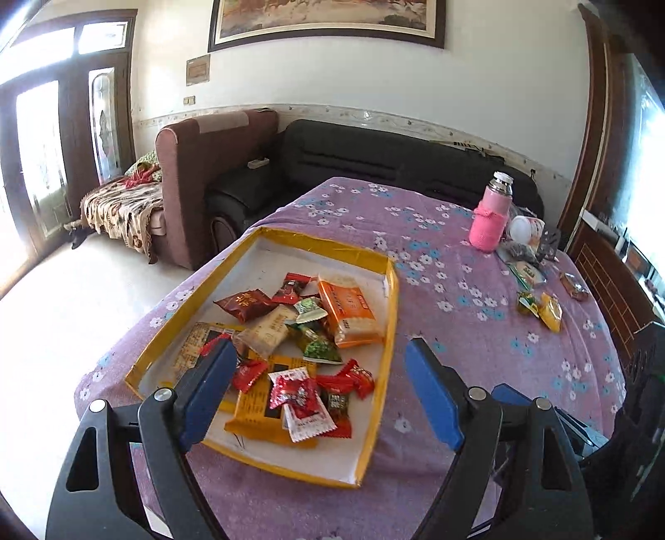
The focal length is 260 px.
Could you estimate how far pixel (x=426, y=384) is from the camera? About 0.085 m.
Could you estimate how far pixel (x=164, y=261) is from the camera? About 1.540 m.
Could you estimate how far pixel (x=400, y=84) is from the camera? About 1.312 m.
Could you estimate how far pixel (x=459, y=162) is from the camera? About 1.307 m.
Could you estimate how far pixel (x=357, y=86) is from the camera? About 1.415 m.
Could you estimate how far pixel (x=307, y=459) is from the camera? About 0.182 m.
